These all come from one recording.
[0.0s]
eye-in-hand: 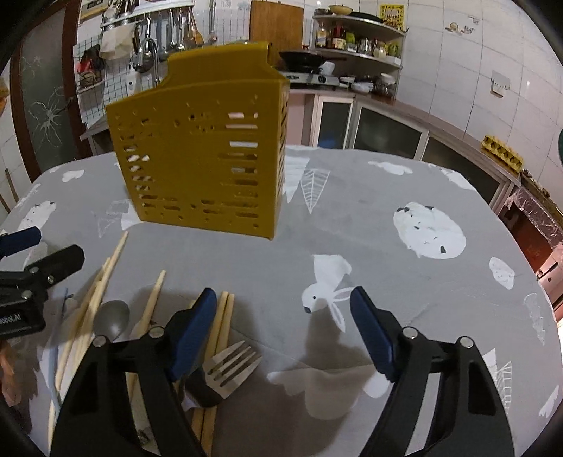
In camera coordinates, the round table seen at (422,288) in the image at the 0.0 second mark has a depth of 0.16 m.
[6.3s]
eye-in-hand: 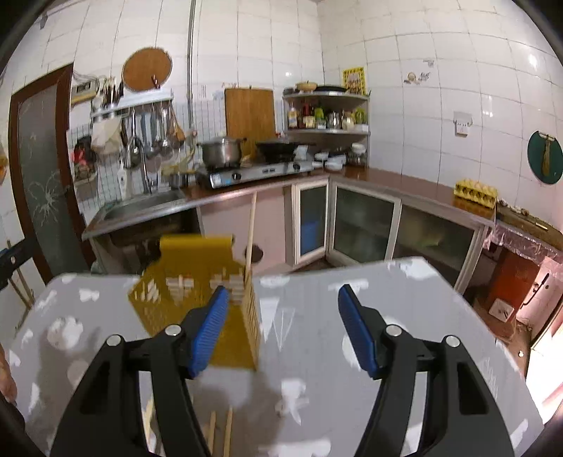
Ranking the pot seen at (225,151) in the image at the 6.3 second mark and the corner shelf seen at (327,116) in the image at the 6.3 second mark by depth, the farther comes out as the corner shelf.
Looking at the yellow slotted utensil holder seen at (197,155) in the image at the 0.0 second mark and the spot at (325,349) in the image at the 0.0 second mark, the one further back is the yellow slotted utensil holder seen at (197,155) in the image at the 0.0 second mark.
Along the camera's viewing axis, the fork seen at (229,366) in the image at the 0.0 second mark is 0.11 m out.
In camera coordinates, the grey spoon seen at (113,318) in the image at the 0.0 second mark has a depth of 0.12 m.
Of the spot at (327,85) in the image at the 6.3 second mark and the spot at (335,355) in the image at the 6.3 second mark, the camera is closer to the spot at (335,355) in the image at the 6.3 second mark.
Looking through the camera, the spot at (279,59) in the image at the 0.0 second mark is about 1.20 m away.
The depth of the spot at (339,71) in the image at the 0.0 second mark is 1.47 m.
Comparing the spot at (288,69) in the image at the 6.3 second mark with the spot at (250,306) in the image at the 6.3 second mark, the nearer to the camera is the spot at (250,306) in the image at the 6.3 second mark.
